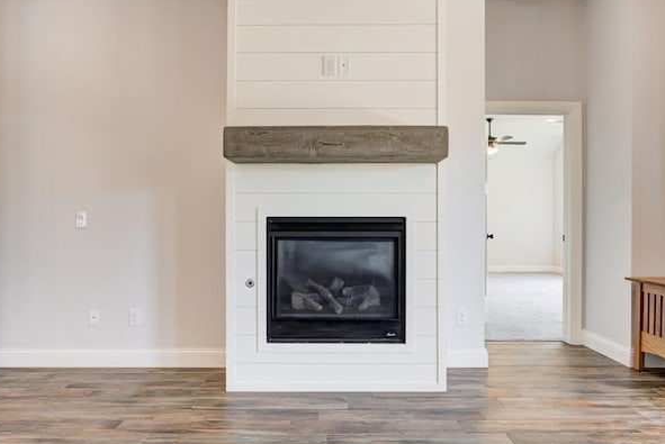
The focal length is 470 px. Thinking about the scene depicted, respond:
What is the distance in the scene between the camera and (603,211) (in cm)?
371

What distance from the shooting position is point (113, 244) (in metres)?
3.27

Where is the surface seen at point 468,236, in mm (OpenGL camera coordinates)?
(971, -105, -3333)

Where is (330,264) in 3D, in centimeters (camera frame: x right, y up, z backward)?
(-1, -26, -282)

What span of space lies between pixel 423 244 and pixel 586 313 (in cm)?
210

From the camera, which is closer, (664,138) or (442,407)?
(442,407)

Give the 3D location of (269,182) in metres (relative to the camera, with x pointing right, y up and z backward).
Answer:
(-0.38, 0.24, -2.81)

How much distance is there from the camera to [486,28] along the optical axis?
406 cm

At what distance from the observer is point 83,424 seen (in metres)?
2.30

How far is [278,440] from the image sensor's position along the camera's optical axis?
214cm

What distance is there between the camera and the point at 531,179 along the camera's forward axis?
33.5ft

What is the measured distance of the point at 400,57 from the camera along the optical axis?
2833mm

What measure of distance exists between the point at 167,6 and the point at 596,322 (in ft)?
13.5

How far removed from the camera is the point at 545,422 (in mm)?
2359

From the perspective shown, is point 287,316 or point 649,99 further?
point 649,99

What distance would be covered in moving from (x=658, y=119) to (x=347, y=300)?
258 cm

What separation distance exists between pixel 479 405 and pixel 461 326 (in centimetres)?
79

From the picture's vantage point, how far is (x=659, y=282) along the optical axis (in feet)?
9.88

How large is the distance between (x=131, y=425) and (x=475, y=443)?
5.47 feet

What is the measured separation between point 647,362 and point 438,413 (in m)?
1.81

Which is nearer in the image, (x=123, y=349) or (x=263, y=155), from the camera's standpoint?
(x=263, y=155)
